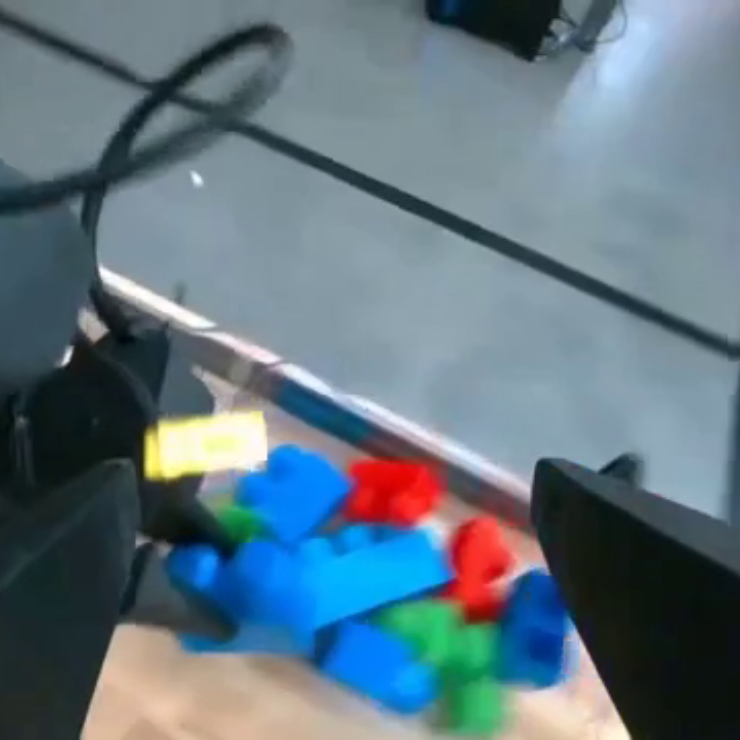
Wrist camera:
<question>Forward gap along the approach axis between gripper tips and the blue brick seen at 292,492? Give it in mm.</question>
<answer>Around 289 millimeters</answer>
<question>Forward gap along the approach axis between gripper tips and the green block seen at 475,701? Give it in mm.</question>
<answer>Around 212 millimeters</answer>
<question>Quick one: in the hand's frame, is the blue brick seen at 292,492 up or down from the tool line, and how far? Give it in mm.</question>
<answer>Down by 173 millimeters</answer>
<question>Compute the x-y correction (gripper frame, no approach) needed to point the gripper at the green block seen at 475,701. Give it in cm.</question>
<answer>Right by 10.8 centimeters, down by 27.4 centimeters</answer>
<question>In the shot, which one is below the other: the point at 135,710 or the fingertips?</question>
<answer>The point at 135,710</answer>
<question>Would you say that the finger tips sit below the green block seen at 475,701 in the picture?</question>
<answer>No</answer>
